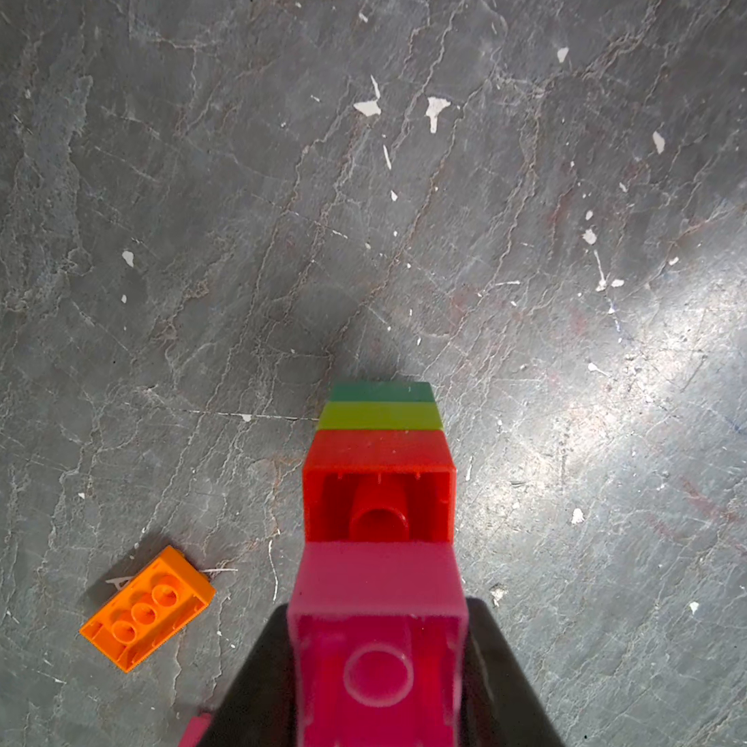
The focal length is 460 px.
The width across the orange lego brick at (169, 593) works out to 1.3 inches.
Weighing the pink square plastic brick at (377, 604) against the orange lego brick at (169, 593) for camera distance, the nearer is the pink square plastic brick.
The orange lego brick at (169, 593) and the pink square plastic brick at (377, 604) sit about 7.7 inches from each other.
